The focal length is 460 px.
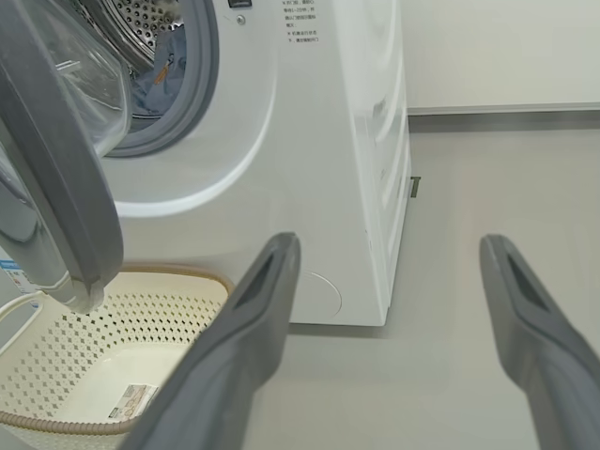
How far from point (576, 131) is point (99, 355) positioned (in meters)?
0.99

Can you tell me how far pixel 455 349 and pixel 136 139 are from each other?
451 millimetres

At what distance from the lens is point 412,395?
543mm

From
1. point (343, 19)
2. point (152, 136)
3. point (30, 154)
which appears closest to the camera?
point (30, 154)

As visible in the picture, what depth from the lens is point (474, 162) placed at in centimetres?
92.2

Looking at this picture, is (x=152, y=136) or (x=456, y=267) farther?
(x=456, y=267)

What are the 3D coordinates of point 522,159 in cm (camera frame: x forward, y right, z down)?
(89.5, 45.4, -13.3)

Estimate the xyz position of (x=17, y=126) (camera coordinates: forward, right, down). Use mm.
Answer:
(236, -132, -47)

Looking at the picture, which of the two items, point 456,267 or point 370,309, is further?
point 456,267

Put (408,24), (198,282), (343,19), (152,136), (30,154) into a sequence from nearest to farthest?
(30,154) < (343,19) < (152,136) < (198,282) < (408,24)

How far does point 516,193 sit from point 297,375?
51.5cm

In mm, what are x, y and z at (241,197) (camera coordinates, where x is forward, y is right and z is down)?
(512, -61, -29)

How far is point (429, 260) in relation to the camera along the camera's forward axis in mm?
716

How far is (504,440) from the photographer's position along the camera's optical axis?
47.8cm

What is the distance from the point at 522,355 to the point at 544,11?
95.4 centimetres

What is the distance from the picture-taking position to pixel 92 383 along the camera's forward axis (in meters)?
0.65

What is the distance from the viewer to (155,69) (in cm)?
58.3

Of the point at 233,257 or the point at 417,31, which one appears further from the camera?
the point at 417,31

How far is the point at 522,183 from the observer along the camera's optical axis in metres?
0.83

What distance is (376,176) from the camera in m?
0.52

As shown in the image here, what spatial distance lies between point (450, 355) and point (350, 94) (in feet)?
1.17

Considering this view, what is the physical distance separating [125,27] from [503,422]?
77.6 centimetres

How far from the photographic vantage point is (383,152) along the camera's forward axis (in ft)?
1.83
